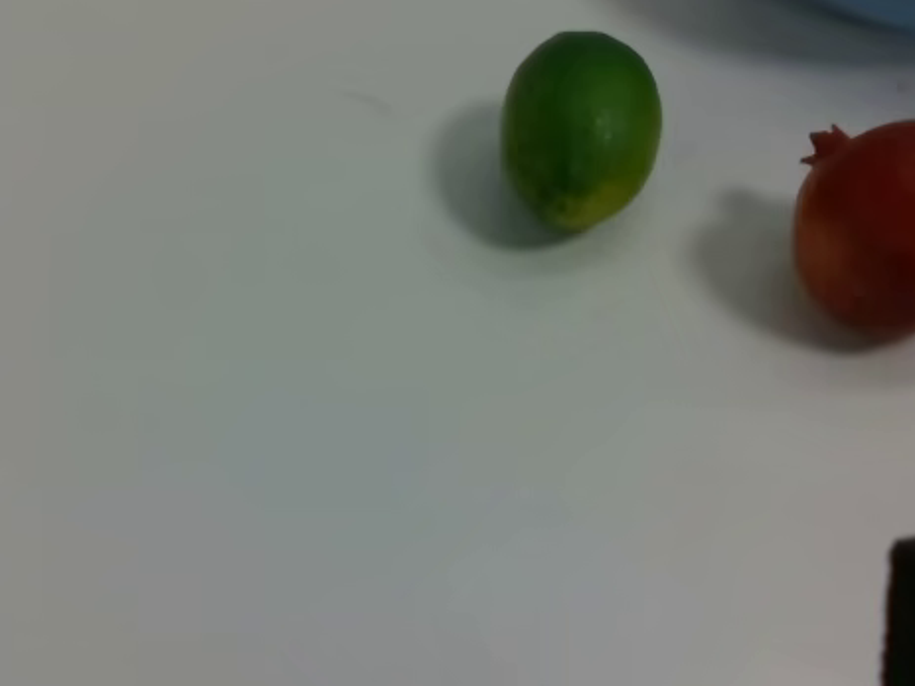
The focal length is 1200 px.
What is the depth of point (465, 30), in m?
0.573
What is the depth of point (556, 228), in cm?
48.6
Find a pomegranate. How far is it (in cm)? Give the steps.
Pixel: (904, 228)
Endpoints: (908, 121), (908, 335)
Apparent span = 335 - 121 = 214 px
Actual span ~ 7.3 cm
Depth = focal length * actual span / apparent span = 1200 * 7.3 / 214 = 40.9 cm
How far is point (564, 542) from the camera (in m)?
0.392
